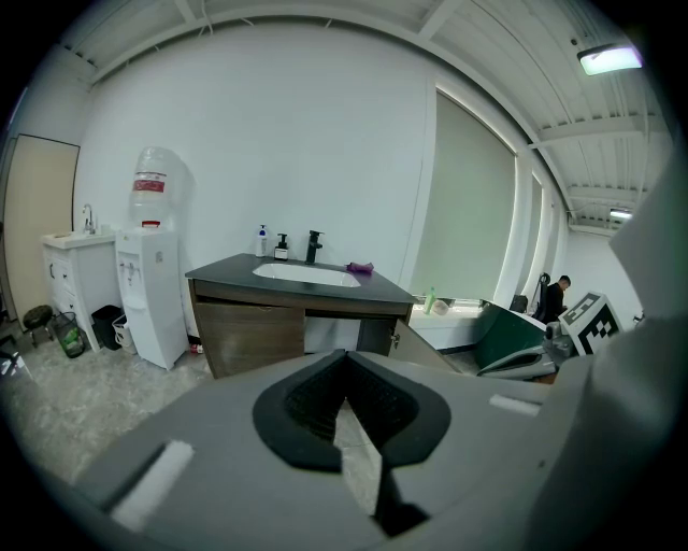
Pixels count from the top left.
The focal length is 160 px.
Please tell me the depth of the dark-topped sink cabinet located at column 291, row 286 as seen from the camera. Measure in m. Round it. 0.50 meters
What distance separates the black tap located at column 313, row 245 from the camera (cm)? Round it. 83 centimeters
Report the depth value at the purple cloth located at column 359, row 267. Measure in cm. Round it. 89 centimeters
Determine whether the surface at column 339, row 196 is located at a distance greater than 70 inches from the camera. Nope
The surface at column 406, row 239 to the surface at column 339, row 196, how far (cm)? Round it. 52 centimeters
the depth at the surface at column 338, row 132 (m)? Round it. 0.76 meters
